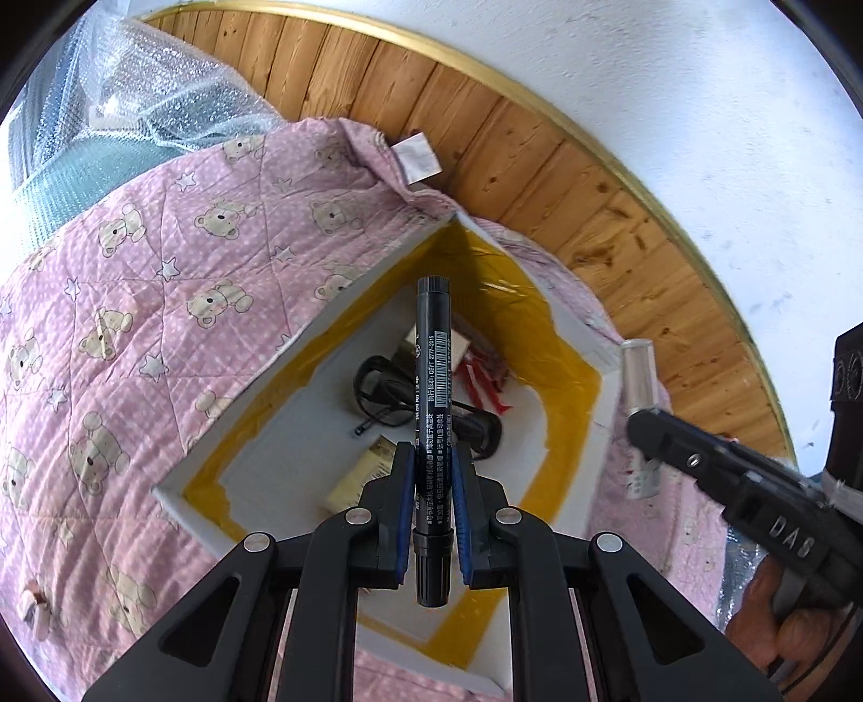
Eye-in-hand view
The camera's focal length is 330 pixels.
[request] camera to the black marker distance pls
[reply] about 4.7 inches
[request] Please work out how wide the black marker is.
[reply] about 0.5 inches
